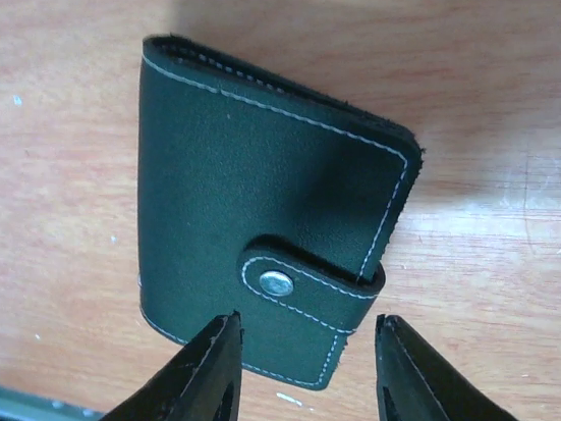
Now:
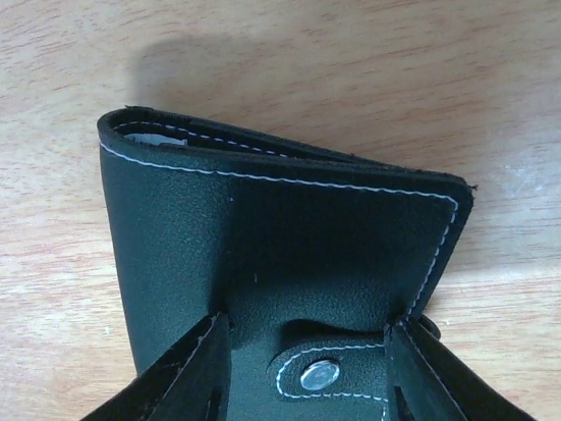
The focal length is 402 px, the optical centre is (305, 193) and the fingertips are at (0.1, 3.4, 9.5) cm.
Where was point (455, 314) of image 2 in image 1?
[411, 259]
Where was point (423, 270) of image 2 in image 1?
[377, 219]
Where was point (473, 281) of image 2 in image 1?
[430, 231]
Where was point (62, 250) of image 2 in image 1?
[88, 158]
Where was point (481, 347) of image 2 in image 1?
[430, 293]
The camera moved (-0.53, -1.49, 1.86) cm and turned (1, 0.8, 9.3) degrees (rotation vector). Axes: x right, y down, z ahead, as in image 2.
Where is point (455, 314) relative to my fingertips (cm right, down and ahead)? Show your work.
Same point in image 1: (411, 259)
Lens distortion: small
Without the rotation = (411, 259) rotated by (-1, -0.8, -9.3) degrees = (415, 248)
Parallax in y = 248 − 314 = -66 px
Pixels from centre = 248 − 193 = 55 px
Depth = (focal length × move down − pixels from centre × move ahead) / parallax = (402 × (-1.49) − 55 × 1.86) / (-66) = (-598.98 − 102.3) / (-66) = -701.28 / (-66) = 10.6 cm
Right of the camera = (x − centre x) × depth / focal length = (455 − 305) × 10.6 / 402 = 4.0 cm
Down from the camera = (y − centre y) × depth / focal length = (314 − 193) × 10.6 / 402 = 3.2 cm
Offset = (right, down, depth) − fingertips = (4.0, 3.2, 10.6) − (0.1, 3.4, 9.5) = (3.9, -0.2, 1.1) cm
Between the fingers? maybe
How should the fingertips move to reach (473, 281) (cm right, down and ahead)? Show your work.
Same point in image 1: (430, 231)
Lens distortion: small
Without the rotation = (430, 231) rotated by (-1, -0.8, -9.3) degrees = (429, 218)
Parallax in y = 218 − 281 = -63 px
Pixels from centre = 218 − 193 = 25 px
Depth = (focal length × move down − pixels from centre × move ahead) / parallax = (402 × (-1.49) − 25 × 1.86) / (-63) = (-598.98 − 46.5) / (-63) = -645.48 / (-63) = 10.2 cm
Right of the camera = (x − centre x) × depth / focal length = (473 − 305) × 10.2 / 402 = 4.3 cm
Down from the camera = (y − centre y) × depth / focal length = (281 − 193) × 10.2 / 402 = 2.2 cm
Offset = (right, down, depth) − fingertips = (4.3, 2.2, 10.2) − (0.1, 3.4, 9.5) = (4.2, -1.2, 0.7) cm
Between the fingers? maybe
